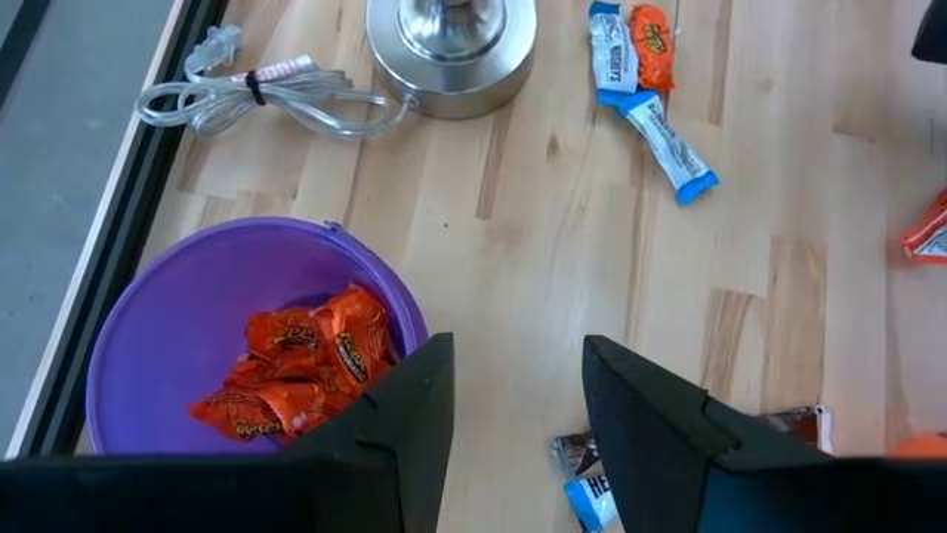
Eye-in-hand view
Left or right: which lateral move takes the gripper away from the orange wrapper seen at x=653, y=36? Answer: left
In this photo, with respect to the orange wrapper, does the orange-wrapped candy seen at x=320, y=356 appear left or right? Answer: left
If the robot picked up the orange wrapper, which horizontal direction would it need to carry it to reach the purple cup? Answer: left
When the purple cup is moved to the orange-wrapped candy, is the motion up or down in the image? Answer: down
If the purple cup were slid to the orange wrapper, which way would it move in the image, down or up? Answer: up
